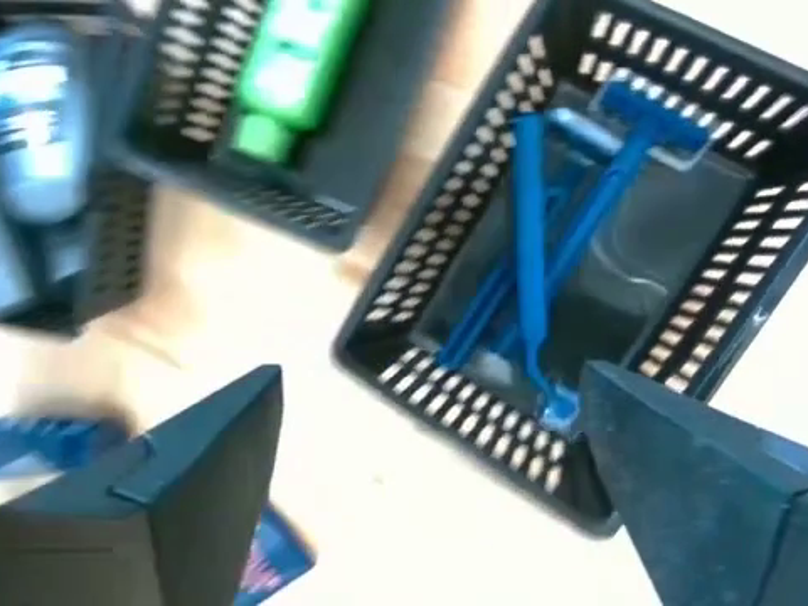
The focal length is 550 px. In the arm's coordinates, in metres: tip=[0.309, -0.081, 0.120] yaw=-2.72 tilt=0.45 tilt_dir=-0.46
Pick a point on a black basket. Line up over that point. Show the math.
Black basket: pixel (800, 125)
Going straight down, the gripper lands at: (506, 345)
Offset right in the picture ≈ 0.094 m
Offset up in the picture ≈ 0.076 m
Picture right, in the arm's axes = (cos(yaw), sin(yaw)) = (cos(-2.72), sin(-2.72)) = (-0.912, -0.409)
Picture up, in the arm's axes = (-sin(yaw), cos(yaw)) = (0.409, -0.912)
Move = offset right × picture right + offset up × picture up = 0.094 × (-0.912, -0.409) + 0.076 × (0.409, -0.912) = (-0.055, -0.108) m
New position = tip + move = (0.309, -0.081) + (-0.055, -0.108) = (0.254, -0.189) m
Length of the move = √((-0.055)² + (-0.108)²) = 0.121 m
Lined up before the move (within 0.02 m)? 0.121 ≥ 0.02, so no
